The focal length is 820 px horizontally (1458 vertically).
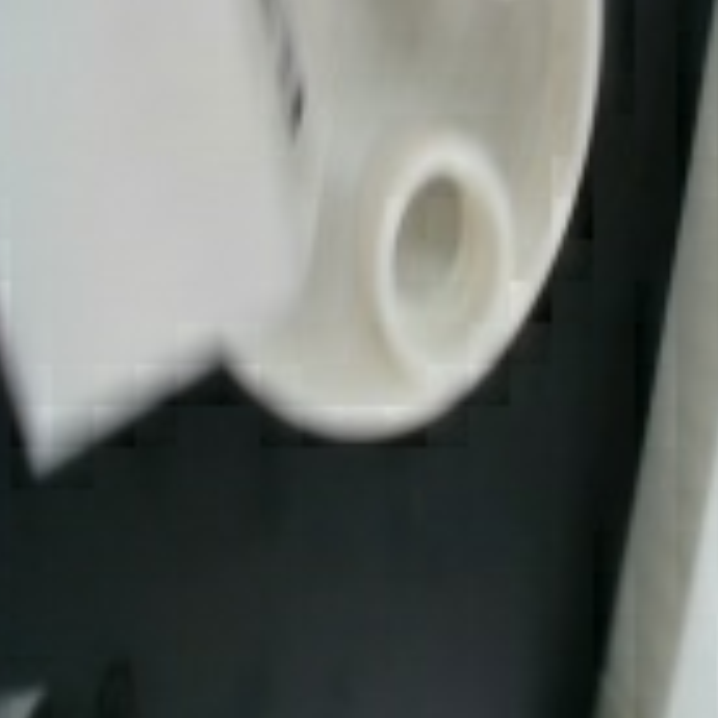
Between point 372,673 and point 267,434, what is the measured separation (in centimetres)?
5.1

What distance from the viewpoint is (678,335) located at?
0.23 metres

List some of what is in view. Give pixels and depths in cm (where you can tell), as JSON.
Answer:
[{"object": "seat", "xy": [366, 54], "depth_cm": 19.5}, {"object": "open round socket", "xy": [444, 247], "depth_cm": 20.2}, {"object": "blurred leg", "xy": [80, 184]}]

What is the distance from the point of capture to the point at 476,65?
0.20 metres

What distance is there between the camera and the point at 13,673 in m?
0.21

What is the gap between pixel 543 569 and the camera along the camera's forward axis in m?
0.24

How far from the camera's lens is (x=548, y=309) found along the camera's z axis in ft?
0.73

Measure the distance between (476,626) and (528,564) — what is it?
1.8 centimetres

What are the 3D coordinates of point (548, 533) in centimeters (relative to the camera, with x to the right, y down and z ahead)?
(5.5, 2.9, 23.6)

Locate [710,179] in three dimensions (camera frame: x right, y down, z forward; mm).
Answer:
(96, -27, 216)

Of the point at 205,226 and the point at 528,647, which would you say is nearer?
the point at 205,226

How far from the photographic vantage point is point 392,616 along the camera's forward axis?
230 millimetres

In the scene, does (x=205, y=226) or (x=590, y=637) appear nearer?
(x=205, y=226)

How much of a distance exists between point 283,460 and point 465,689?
0.07m

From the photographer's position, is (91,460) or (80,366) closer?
(80,366)

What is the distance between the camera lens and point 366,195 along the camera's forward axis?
19.4cm

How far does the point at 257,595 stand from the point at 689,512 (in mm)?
116

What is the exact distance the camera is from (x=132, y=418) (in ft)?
0.67
